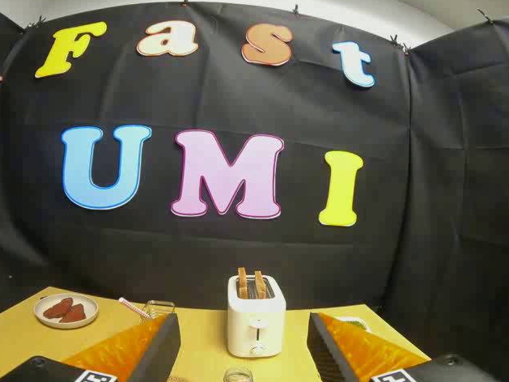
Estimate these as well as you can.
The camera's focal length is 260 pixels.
Prompt: Edge to edge, how wide is the white toaster?
A) 12.0 centimeters
B) 25.1 centimeters
Response: A

Prompt: Tell me how far into the scene the plate sits, measured from the camera.
A) 107.4 centimeters
B) 51.0 centimeters
Response: B

Prompt: How much is the distance from the plate seen at (x=66, y=324) to the pink-and-white stick seen at (x=133, y=308)?
A) 51.7 centimeters
B) 26.2 centimeters
Response: B

